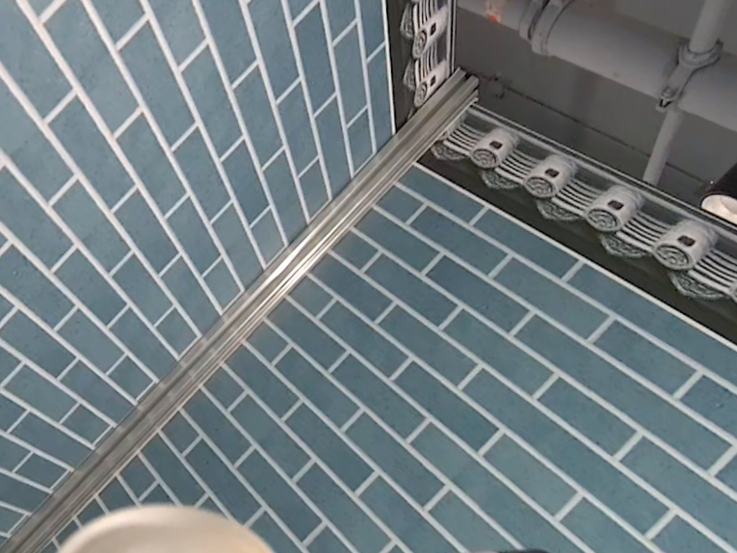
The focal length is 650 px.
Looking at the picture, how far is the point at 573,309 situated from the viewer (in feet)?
2.759

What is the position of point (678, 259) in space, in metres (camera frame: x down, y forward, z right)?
(-0.008, 0.857, 0.310)

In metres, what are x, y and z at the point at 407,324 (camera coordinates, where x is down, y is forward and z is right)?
(0.060, 0.853, 0.038)

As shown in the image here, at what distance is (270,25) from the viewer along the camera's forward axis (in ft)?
2.157

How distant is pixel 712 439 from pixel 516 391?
17.2 cm

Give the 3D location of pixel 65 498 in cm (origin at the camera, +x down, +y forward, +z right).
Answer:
(27.5, 76.6, -39.4)

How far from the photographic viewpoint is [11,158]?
48.8cm

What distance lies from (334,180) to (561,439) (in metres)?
0.389

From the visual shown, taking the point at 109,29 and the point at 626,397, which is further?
the point at 626,397

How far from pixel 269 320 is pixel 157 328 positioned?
167 mm

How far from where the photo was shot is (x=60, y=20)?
47.1 cm

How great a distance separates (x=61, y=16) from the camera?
1.548 ft

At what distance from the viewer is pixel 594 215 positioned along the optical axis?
0.892 metres

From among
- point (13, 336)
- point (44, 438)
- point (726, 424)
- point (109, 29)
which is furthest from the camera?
point (726, 424)

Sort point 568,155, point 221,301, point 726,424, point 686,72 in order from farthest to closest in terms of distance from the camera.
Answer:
point 686,72 > point 568,155 > point 221,301 > point 726,424

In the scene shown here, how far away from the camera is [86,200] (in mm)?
575

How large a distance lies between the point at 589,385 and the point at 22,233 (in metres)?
0.610

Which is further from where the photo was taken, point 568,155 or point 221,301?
point 568,155

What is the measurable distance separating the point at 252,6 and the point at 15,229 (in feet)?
0.953

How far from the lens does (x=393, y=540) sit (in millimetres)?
739

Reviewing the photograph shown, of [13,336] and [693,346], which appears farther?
[693,346]

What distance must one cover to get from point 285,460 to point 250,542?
752 mm

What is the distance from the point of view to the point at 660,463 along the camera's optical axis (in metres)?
0.757
